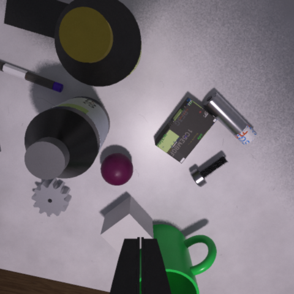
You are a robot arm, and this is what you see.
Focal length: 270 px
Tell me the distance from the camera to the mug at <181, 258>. 31.3 cm.
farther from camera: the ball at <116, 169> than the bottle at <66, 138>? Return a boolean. True
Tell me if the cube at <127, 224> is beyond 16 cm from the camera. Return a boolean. True
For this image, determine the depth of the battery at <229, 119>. 30.9 cm.
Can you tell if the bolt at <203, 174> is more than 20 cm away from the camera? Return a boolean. True
